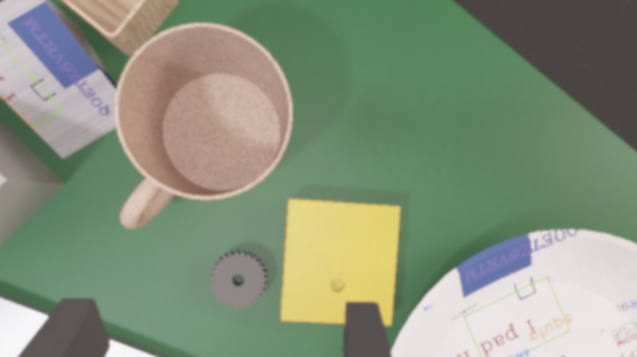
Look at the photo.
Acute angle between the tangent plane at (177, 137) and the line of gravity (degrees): 90
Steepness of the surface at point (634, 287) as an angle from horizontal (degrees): 35
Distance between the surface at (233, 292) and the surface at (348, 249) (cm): 8
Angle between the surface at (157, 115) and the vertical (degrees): 8
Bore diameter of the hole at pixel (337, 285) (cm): 1
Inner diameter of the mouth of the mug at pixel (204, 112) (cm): 9
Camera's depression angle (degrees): 85
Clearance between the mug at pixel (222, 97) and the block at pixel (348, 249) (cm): 2
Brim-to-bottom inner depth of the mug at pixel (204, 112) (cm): 7
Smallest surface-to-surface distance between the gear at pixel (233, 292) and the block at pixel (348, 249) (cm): 1
